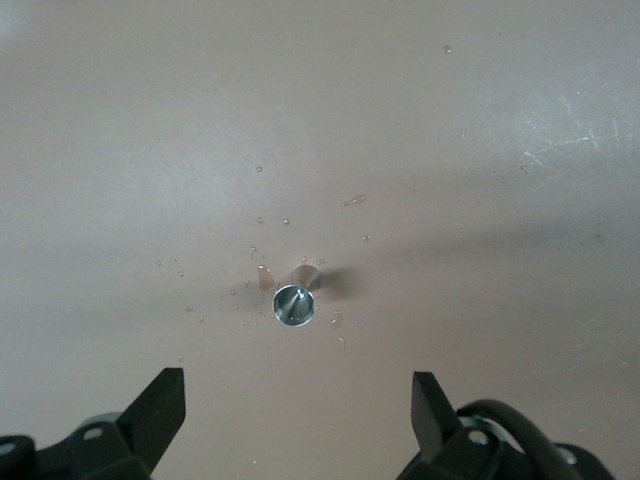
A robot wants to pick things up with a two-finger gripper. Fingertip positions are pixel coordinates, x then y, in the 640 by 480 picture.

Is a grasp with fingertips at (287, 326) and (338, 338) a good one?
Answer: No

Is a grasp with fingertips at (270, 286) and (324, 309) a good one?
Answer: Yes

